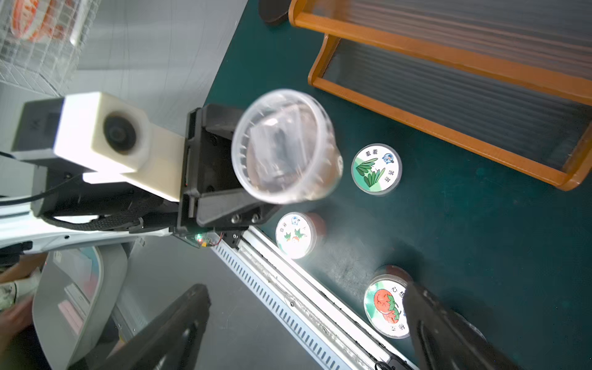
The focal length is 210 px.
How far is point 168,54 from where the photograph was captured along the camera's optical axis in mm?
580

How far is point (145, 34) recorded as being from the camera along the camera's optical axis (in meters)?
0.526

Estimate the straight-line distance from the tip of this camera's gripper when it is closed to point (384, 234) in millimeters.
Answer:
367

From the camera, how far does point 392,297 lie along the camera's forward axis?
321 millimetres

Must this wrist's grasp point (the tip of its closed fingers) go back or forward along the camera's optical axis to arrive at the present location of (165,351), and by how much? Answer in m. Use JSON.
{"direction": "back", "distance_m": 0.019}

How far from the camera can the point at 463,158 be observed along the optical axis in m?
0.383

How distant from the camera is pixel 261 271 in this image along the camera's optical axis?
1.713ft

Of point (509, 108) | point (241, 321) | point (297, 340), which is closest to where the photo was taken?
point (509, 108)

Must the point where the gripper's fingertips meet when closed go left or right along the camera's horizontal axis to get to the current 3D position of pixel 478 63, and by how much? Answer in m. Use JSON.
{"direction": "right", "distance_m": 0.217}

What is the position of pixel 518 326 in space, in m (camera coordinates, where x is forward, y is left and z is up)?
(0.324, -0.337, -0.216)

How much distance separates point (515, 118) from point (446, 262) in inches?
10.35

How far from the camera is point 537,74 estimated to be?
0.231m

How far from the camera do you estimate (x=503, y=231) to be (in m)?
0.346

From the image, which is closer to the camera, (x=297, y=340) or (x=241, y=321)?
(x=297, y=340)

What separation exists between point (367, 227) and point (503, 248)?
21.8 centimetres

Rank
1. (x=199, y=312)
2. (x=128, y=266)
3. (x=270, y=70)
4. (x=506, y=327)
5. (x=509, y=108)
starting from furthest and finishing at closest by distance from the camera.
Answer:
1. (x=128, y=266)
2. (x=270, y=70)
3. (x=509, y=108)
4. (x=506, y=327)
5. (x=199, y=312)

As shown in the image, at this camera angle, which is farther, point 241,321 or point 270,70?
point 270,70

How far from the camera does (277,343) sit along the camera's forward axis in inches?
18.96

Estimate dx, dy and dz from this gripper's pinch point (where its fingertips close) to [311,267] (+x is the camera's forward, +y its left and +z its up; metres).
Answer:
(0.377, -0.019, -0.135)

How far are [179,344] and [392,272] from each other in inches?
14.24

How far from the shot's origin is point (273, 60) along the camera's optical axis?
592 millimetres

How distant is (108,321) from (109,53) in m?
0.840

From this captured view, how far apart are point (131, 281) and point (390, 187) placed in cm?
90.2

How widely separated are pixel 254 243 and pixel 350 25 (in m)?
0.483

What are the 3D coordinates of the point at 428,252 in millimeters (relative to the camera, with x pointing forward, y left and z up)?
(385, -232, -126)

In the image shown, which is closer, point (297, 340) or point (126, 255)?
point (297, 340)

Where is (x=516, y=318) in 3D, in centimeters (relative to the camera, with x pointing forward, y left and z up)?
(32.7, -33.6, -20.6)
